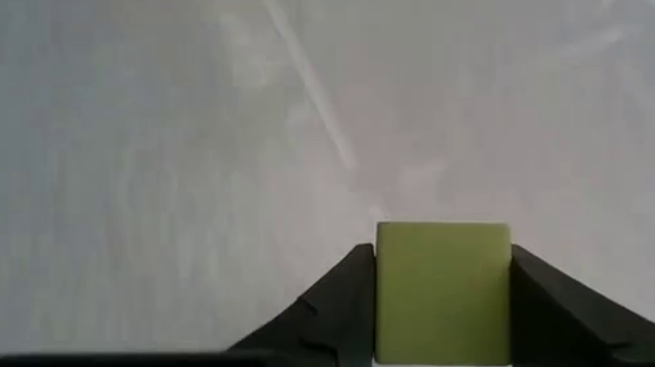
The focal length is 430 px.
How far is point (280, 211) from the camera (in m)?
0.212
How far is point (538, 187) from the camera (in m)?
0.244
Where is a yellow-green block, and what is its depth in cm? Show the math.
Pixel: (444, 261)
Edge pixels: (441, 363), (443, 222)
Span in the image = sqrt((443 - 441)**2 + (363 - 222)**2) = 141 px
Physical span ~ 3.0 cm
Distance = focal length * physical span / span in the image = 430 * 3.0 / 141 = 9.1 cm
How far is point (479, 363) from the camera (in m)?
0.089
